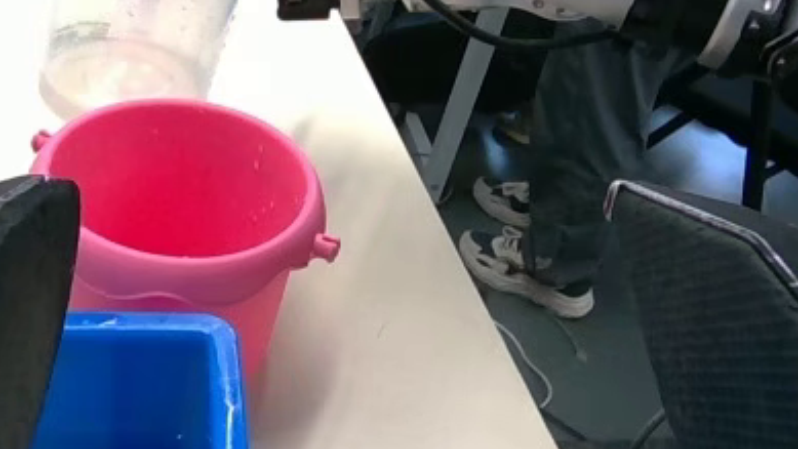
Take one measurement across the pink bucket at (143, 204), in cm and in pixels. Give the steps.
Actual size ~ 10.2 cm
Endpoints: (36, 163), (302, 267)
Size in pixels = sqrt((302 - 36)**2 + (267 - 163)**2) = 286 px
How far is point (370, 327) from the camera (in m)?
0.378
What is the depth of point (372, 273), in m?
0.406
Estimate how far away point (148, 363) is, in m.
0.249
